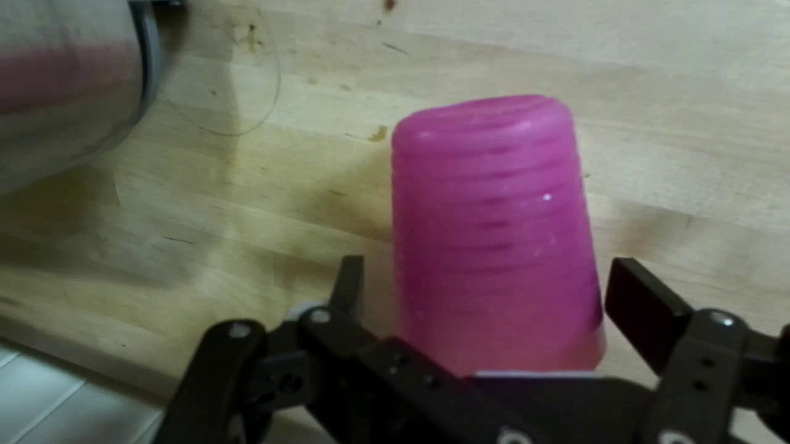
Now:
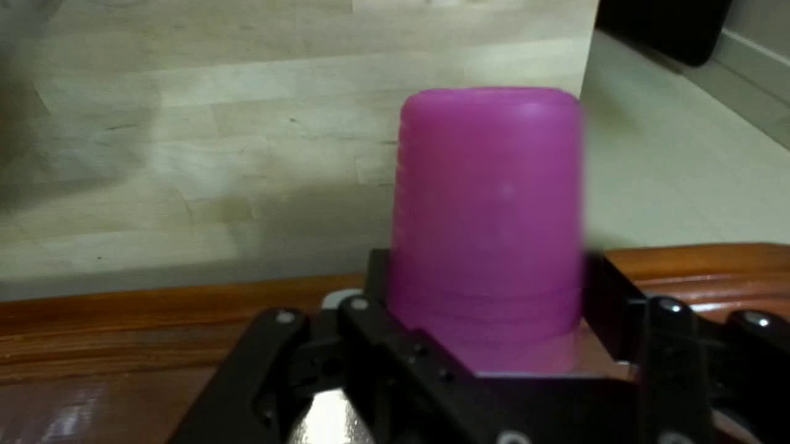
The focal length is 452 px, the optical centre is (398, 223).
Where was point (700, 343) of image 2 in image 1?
on the gripper
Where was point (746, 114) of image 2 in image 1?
out of view
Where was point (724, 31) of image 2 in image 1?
out of view
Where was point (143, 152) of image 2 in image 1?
[194, 270]
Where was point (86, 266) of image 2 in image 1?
[109, 347]
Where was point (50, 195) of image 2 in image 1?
[98, 274]
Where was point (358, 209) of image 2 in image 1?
hidden
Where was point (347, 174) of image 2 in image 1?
hidden
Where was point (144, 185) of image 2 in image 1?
[185, 299]
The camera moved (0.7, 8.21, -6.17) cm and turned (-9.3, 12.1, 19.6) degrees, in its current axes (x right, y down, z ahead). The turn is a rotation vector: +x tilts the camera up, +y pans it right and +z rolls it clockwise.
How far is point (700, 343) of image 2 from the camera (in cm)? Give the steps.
In image 1: it moves with the camera, so can't triangulate
Depth by eye ≈ 9.8 cm
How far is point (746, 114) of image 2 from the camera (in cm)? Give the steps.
In image 1: out of view, so can't triangulate
Depth by eye ≈ 66.4 cm
